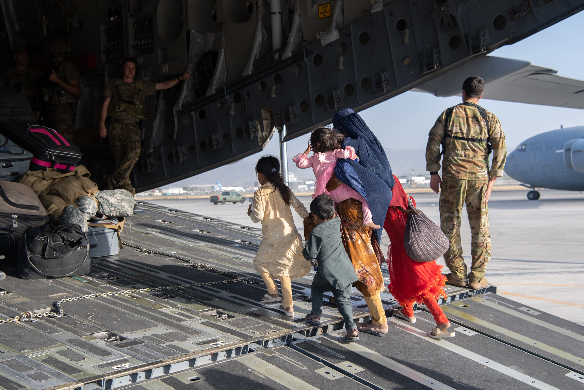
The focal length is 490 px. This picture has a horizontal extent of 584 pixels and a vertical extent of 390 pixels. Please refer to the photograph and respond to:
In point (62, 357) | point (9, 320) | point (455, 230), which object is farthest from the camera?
point (455, 230)

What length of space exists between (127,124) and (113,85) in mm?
563

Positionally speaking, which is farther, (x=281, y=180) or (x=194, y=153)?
(x=194, y=153)

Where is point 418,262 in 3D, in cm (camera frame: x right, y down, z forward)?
(87, 46, 337)

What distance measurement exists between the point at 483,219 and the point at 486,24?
225cm

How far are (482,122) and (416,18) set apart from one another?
6.47 feet

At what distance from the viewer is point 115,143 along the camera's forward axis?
707 cm

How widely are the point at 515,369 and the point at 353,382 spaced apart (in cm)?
109

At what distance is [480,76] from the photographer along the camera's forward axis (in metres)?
6.30

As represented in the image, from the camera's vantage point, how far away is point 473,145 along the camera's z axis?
4.18 meters

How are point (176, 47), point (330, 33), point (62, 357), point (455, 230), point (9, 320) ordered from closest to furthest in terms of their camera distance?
point (62, 357) → point (9, 320) → point (455, 230) → point (330, 33) → point (176, 47)

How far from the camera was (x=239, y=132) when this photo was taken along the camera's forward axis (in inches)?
282

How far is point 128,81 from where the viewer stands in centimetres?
686

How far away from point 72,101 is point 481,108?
6532 mm

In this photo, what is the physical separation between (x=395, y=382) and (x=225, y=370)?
93cm

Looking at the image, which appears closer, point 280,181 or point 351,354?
point 351,354

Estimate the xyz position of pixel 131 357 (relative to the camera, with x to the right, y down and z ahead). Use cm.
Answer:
(-86, 87, 264)

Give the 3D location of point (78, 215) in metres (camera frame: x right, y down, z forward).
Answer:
(-2.03, 0.20, 4.67)

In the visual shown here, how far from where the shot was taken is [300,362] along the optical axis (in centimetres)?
282

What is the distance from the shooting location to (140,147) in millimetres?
7215

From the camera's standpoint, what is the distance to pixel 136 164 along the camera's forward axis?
8.19 metres

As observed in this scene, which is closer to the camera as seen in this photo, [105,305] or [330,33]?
[105,305]

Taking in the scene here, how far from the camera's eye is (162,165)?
7.96 metres
